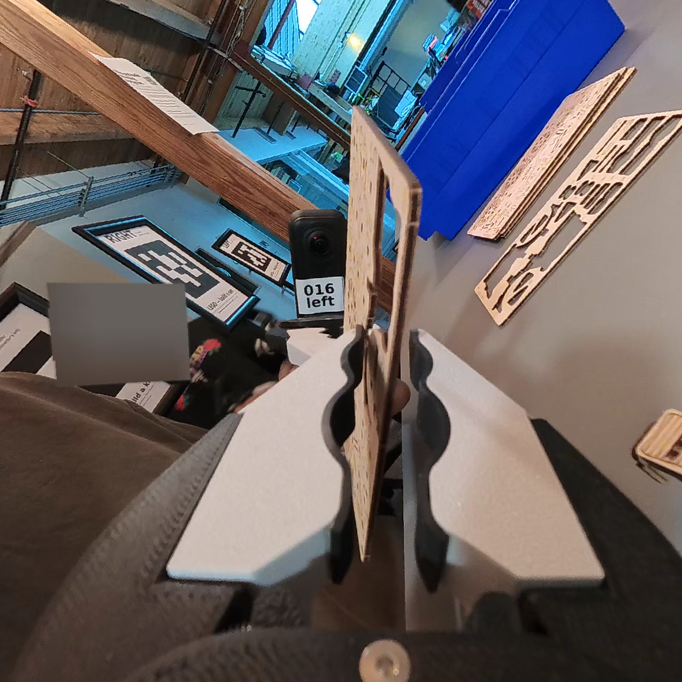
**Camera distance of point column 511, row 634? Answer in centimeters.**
5.2

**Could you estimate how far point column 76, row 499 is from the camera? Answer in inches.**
10.6

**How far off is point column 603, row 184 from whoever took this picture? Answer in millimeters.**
280

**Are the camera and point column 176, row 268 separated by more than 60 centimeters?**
yes

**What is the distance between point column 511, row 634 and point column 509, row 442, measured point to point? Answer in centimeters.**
3.8

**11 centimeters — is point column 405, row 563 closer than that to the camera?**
no

